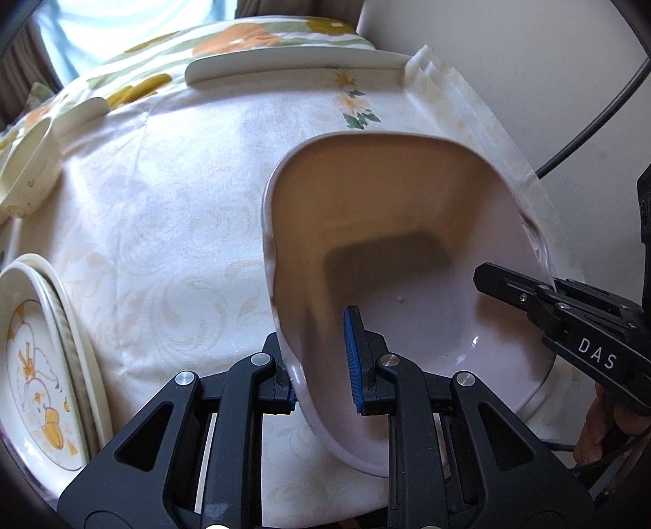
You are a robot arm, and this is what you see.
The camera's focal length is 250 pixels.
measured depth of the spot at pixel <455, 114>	188 mm
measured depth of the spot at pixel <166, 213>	147 mm
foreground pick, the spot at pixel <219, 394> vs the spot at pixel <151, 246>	the spot at pixel <219, 394>
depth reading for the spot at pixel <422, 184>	139 mm
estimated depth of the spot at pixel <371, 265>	145 mm
